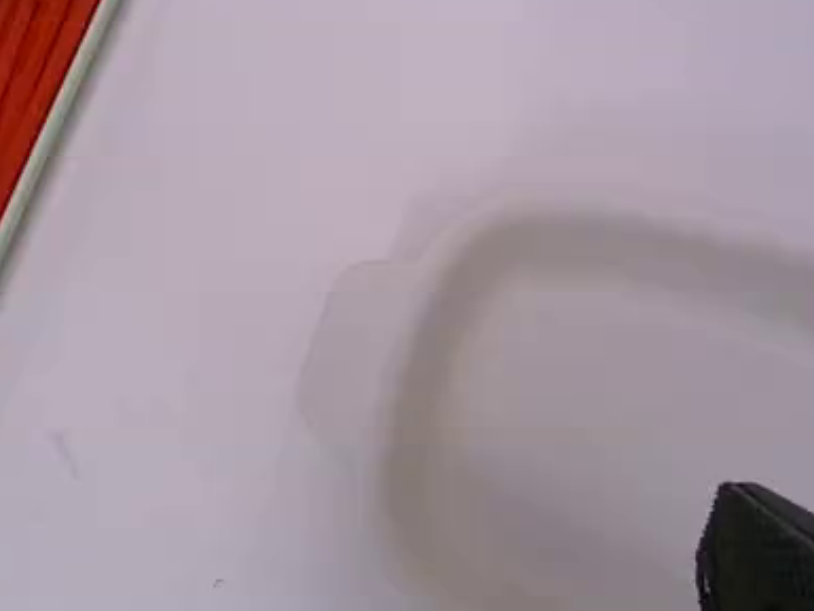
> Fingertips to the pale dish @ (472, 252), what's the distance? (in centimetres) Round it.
The gap is 19 cm.
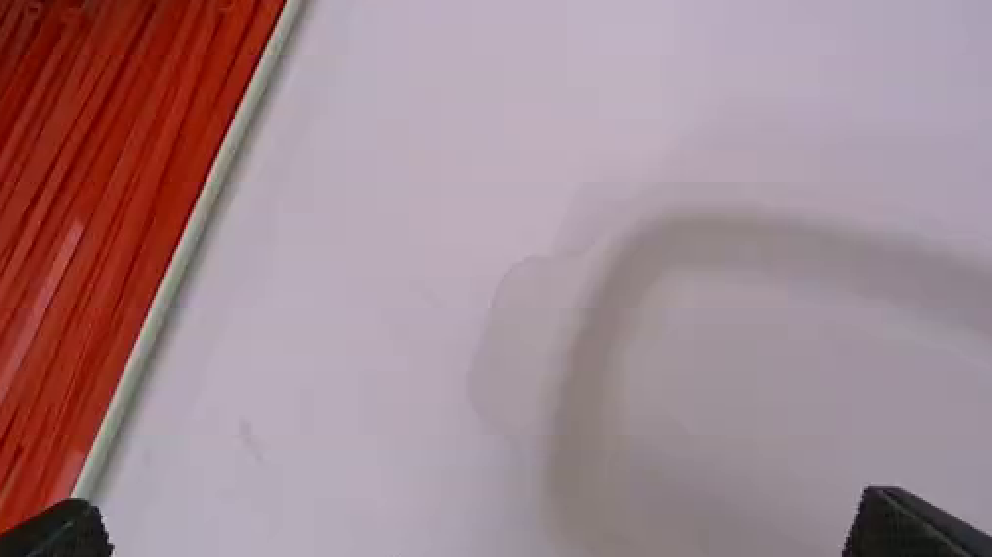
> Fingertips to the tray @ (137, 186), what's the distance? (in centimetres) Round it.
The gap is 29 cm.
